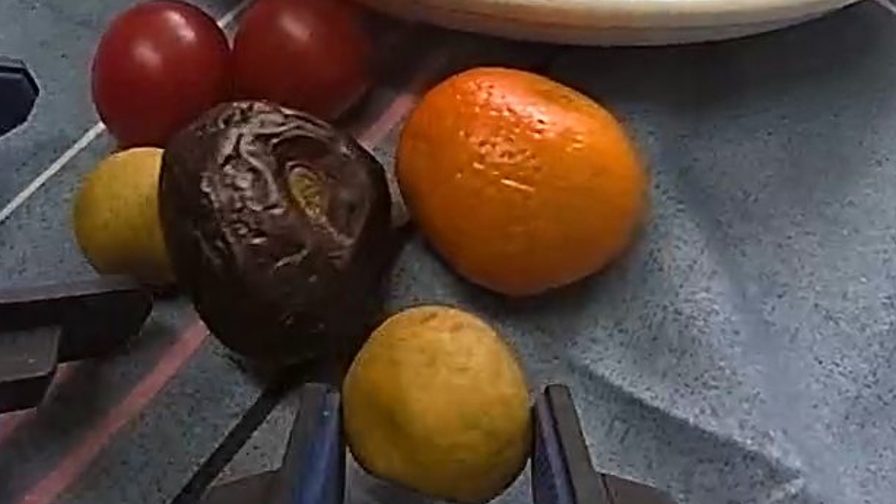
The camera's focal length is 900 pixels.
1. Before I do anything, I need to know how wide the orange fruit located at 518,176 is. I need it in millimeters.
About 38 mm.
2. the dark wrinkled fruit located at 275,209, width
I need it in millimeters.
About 37 mm.
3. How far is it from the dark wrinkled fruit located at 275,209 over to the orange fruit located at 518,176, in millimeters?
About 39 mm.
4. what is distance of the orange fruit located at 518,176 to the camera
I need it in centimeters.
About 14.3 cm.
